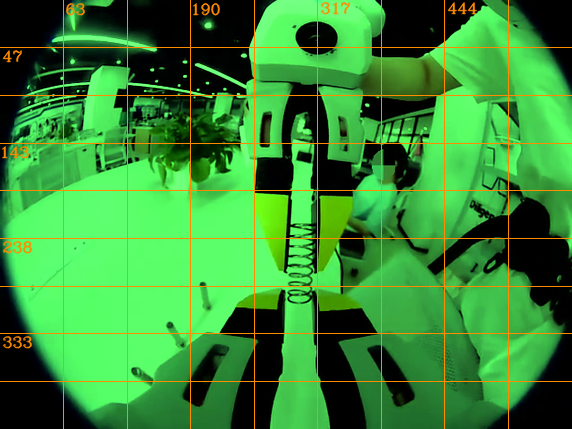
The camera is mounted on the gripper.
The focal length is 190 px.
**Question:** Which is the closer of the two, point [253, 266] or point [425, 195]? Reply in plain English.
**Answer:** Comparing how far point [253, 266] and point [425, 195] are from the camera, the nearer is point [253, 266].

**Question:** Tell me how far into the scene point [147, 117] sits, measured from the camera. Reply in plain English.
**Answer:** The camera sees point [147, 117] at a depth of 4.23 metres.

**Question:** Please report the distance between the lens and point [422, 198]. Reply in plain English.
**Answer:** Along the camera's viewing axis, point [422, 198] is 2.30 metres out.

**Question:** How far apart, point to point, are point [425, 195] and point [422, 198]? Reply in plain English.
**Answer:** Taking depth into account, point [425, 195] and point [422, 198] are 0.10 metres apart.

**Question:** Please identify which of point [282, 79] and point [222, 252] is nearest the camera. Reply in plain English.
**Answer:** Point [282, 79] and point [222, 252] differ in depth, and the closer of them is point [282, 79].

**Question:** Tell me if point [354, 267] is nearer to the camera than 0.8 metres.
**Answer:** no

